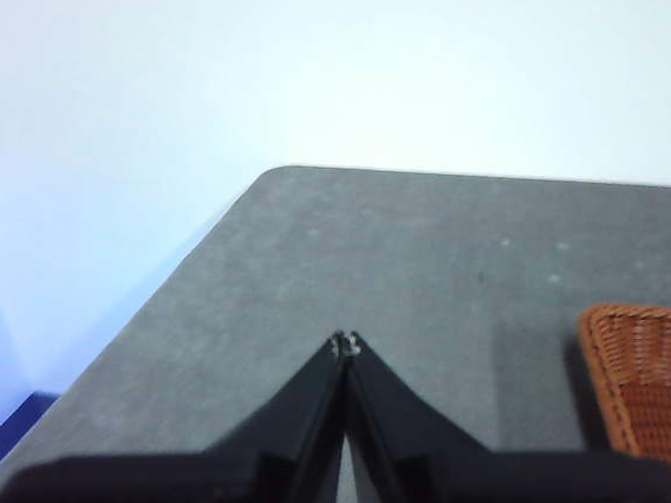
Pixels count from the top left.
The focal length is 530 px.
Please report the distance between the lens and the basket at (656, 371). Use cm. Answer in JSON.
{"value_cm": 43.1}
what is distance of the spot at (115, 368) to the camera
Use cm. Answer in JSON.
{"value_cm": 48.8}
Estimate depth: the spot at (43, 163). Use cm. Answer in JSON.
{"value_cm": 92.6}
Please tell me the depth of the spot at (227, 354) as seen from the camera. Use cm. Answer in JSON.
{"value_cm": 49.7}
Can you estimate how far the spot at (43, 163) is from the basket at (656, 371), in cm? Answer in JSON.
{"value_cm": 93.6}
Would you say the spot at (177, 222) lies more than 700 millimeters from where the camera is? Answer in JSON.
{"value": true}
